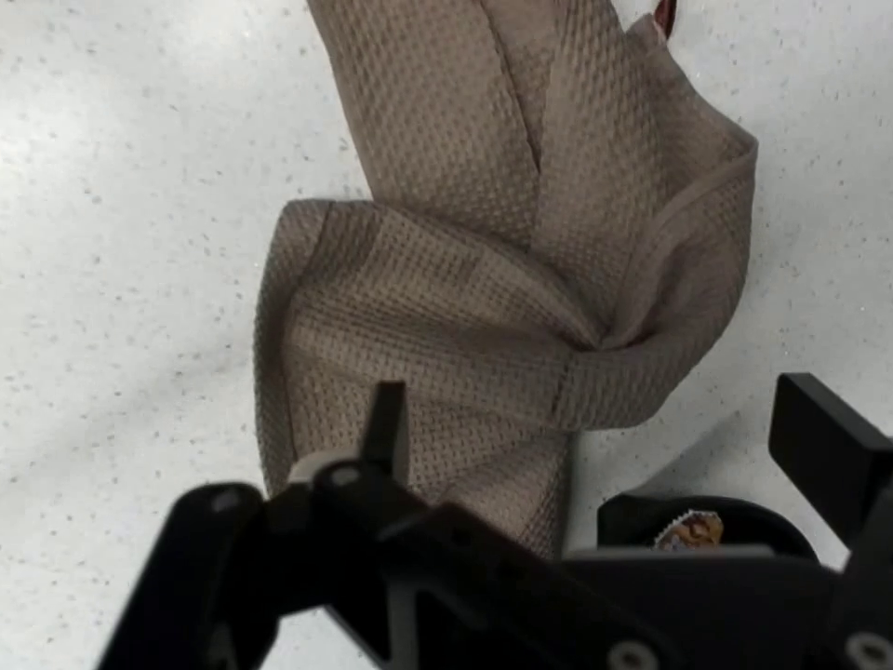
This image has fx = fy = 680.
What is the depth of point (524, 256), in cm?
28.4
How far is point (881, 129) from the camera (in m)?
0.353
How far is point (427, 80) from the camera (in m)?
0.283
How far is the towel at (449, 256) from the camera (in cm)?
26.4
